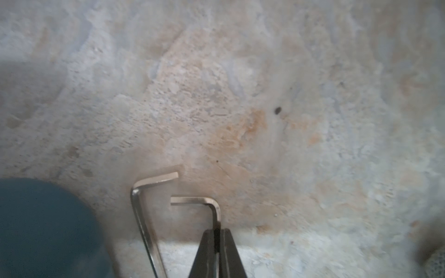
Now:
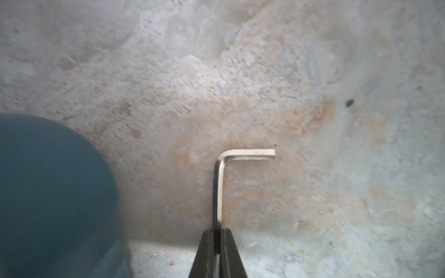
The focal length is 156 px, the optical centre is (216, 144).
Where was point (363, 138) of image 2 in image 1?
[299, 140]
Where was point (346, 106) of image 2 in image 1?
[275, 114]
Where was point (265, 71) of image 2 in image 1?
[192, 96]
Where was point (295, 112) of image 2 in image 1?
[228, 128]
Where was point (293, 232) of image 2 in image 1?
[253, 238]
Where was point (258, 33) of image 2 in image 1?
[177, 63]
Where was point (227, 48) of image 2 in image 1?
[152, 82]
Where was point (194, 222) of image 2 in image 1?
[159, 243]
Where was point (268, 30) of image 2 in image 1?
[186, 58]
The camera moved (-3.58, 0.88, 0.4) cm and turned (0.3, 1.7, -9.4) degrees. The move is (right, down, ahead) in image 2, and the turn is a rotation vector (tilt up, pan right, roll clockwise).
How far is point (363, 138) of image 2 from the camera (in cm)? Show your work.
Same point in image 1: (299, 140)
Lens distortion: small
Without the rotation = (299, 140) rotated by (-0.3, -1.7, 9.4) degrees = (293, 154)
Disparity in x = 293 - 363 = -70 px
Pixels from centre = 293 - 216 = 77 px
Depth = (focal length * move right - pixels from centre * move ahead) / disparity = (156 * (-3.58) - 77 * 0.4) / (-70) = (-558.48 - 30.8) / (-70) = -589.28 / (-70) = 8.4 cm
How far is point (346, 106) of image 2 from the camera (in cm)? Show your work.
Same point in image 1: (275, 114)
Lens distortion: small
Without the rotation = (275, 114) rotated by (-0.3, -1.7, 9.4) degrees = (274, 125)
Disparity in x = 274 - 346 = -72 px
Pixels from centre = 274 - 216 = 58 px
Depth = (focal length * move right - pixels from centre * move ahead) / disparity = (156 * (-3.58) - 58 * 0.4) / (-72) = (-558.48 - 23.2) / (-72) = -581.68 / (-72) = 8.1 cm
